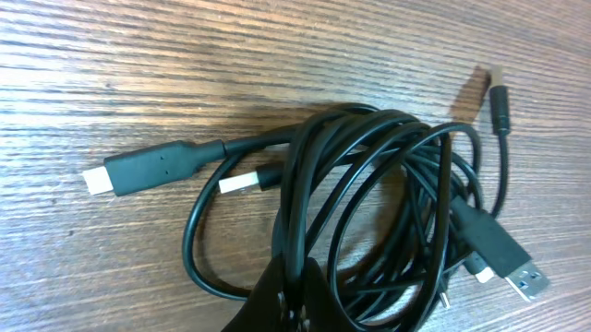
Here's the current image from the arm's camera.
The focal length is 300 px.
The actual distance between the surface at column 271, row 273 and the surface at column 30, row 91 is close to 82 millimeters.
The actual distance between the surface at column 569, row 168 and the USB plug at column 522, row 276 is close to 135 millimeters.
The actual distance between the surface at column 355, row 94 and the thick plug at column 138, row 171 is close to 85 millimeters.
